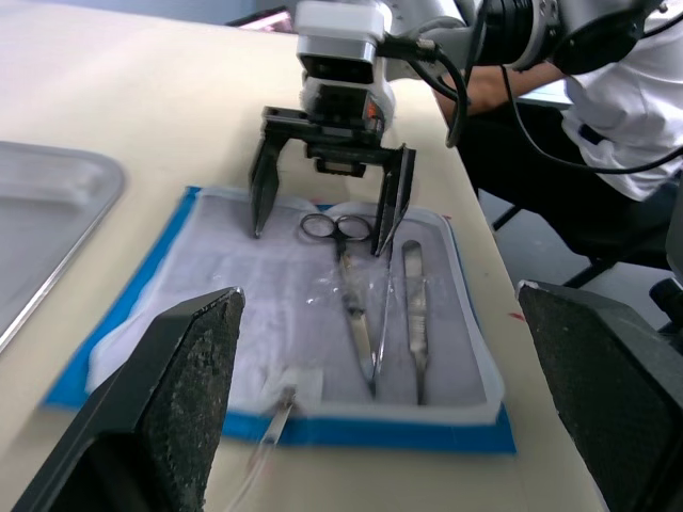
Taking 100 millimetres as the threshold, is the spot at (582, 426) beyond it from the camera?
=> nope
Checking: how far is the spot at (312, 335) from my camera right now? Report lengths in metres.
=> roughly 0.198 metres
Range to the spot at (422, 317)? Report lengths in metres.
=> roughly 0.209 metres
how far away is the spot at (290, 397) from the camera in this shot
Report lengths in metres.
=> roughly 0.172 metres
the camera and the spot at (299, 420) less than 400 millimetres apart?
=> yep
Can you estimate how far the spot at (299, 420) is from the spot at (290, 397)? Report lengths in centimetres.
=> roughly 1.1 centimetres
